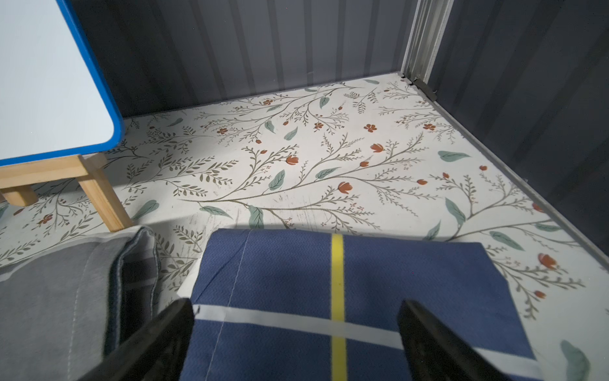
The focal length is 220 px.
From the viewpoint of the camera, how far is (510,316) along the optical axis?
151 millimetres

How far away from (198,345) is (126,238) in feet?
0.316

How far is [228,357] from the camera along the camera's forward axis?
5.59 inches

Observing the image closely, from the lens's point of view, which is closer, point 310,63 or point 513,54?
point 513,54

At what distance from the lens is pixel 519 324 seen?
148mm

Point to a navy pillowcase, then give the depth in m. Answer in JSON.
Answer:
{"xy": [299, 271], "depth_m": 0.177}

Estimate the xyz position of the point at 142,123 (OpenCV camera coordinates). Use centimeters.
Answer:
(-28.8, -11.1, 38.0)

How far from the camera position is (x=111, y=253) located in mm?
164

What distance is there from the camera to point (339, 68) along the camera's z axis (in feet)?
1.255

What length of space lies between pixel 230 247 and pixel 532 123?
345 mm

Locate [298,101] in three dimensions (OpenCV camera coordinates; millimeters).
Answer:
(-12, -148, 389)

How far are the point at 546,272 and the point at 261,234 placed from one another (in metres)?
0.239

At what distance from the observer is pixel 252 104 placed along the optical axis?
0.395 meters

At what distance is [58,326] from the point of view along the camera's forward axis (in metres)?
0.144

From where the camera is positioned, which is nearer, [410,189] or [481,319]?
[481,319]

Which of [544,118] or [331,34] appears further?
[331,34]

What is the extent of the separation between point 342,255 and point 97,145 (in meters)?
0.202

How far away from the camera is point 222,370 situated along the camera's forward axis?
0.451 feet
